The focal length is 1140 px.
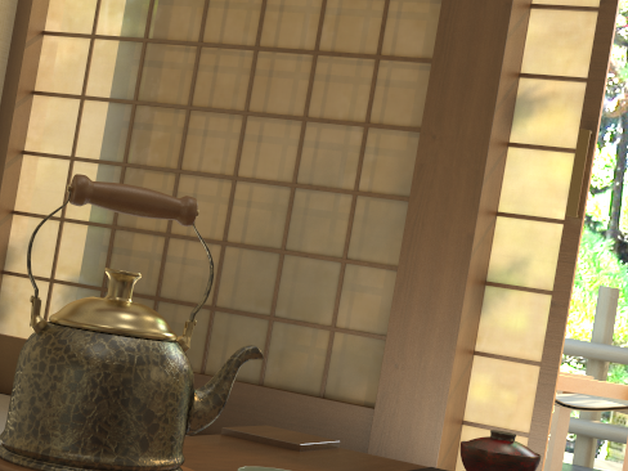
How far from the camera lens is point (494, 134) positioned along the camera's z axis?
3.89 meters

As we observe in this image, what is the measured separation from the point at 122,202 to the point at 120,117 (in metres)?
3.59

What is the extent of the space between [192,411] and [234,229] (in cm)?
321

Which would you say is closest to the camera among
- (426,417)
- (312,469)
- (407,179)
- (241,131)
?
(312,469)

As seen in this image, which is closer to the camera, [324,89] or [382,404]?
[382,404]

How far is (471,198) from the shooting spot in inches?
152

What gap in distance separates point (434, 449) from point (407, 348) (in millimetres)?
359

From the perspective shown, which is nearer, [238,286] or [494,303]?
[494,303]

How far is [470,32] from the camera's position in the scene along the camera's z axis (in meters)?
3.94

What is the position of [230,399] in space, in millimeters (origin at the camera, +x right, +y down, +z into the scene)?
(-304, 606, 4231)

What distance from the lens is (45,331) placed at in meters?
1.12

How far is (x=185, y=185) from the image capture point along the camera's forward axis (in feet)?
14.7

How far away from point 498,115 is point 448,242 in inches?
18.5

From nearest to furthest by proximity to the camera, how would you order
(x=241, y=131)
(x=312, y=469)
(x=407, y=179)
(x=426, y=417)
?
1. (x=312, y=469)
2. (x=426, y=417)
3. (x=407, y=179)
4. (x=241, y=131)

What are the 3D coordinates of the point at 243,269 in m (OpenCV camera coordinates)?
(-0.26, 0.13, 4.33)

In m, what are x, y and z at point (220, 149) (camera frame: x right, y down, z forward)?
(-0.35, -0.32, 4.44)

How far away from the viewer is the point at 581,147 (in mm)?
3855

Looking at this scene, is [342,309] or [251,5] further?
[251,5]

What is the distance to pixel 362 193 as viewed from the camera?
4.14 metres

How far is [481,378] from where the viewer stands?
3.97 meters

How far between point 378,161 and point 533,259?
26.1 inches

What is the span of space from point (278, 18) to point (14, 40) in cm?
116

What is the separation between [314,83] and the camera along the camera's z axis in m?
4.30
